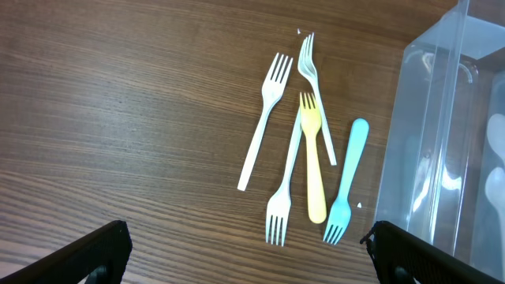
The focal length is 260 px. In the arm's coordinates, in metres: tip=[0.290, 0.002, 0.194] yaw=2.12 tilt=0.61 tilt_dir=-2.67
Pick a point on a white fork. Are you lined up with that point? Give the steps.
White fork: pixel (274, 84)
Where the gripper would land, going straight down: (241, 197)
Gap right in the image ≈ 0.037 m
Gap up in the image ≈ 0.138 m
Image right, in the arm's axes = (cos(yaw), sin(yaw)) = (cos(2.12), sin(2.12)) = (-0.522, 0.853)
Image up, in the arm's axes = (-sin(yaw), cos(yaw)) = (-0.853, -0.522)
Move = gap right × image right + gap up × image up = 0.037 × (-0.522, 0.853) + 0.138 × (-0.853, -0.522) = (-0.137, -0.040) m
Goal = tip + move = (0.290, 0.002) + (-0.137, -0.040) = (0.153, -0.038) m
Length of the move = √((-0.137)² + (-0.040)²) = 0.143 m
Lined up (within 0.02 m)? 0.143 ≥ 0.02, so no
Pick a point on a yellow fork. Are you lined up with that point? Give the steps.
Yellow fork: pixel (309, 109)
Where the gripper would land, going straight down: (241, 197)
Gap right in the image ≈ 0.082 m
Gap up in the image ≈ 0.107 m
Image right, in the arm's axes = (cos(yaw), sin(yaw)) = (cos(2.12), sin(2.12)) = (-0.522, 0.853)
Image up, in the arm's axes = (-sin(yaw), cos(yaw)) = (-0.853, -0.522)
Move = gap right × image right + gap up × image up = 0.082 × (-0.522, 0.853) + 0.107 × (-0.853, -0.522) = (-0.134, 0.014) m
Goal = tip + move = (0.290, 0.002) + (-0.134, 0.014) = (0.156, 0.016) m
Length of the move = √((-0.134)² + 0.014²) = 0.135 m
Lined up (within 0.02 m)? 0.135 ≥ 0.02, so no
